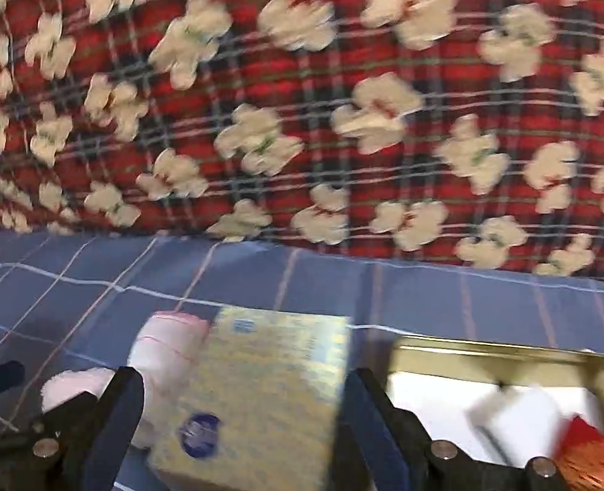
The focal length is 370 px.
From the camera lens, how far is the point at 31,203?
1.398ft

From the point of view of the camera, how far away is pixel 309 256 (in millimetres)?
388

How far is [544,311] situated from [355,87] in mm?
278

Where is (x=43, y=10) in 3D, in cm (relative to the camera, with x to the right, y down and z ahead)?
(-24.2, -24.8, 25.0)

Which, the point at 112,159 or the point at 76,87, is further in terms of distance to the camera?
the point at 112,159

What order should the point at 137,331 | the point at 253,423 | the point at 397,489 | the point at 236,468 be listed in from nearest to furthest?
the point at 397,489, the point at 236,468, the point at 253,423, the point at 137,331

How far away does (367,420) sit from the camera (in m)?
0.094

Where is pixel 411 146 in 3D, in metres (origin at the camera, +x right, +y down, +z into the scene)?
(0.100, -0.088, 0.317)

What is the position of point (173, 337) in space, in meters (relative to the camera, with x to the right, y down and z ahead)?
(-0.084, 0.061, 0.230)

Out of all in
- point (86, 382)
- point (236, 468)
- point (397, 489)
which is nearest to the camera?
point (397, 489)

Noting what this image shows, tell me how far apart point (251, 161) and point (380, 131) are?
123mm

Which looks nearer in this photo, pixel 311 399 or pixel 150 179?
pixel 311 399

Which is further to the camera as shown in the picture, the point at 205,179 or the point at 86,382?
the point at 205,179

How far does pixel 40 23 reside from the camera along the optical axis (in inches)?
10.18

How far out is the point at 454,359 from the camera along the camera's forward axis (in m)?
0.237

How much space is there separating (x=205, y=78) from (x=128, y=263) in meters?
0.221

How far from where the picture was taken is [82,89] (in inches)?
11.92

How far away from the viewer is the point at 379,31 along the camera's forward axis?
0.258 m

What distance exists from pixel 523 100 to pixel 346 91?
0.163m

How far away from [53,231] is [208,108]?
13.05 inches

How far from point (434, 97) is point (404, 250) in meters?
0.166

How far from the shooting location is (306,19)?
258 mm

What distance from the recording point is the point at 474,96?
0.279m
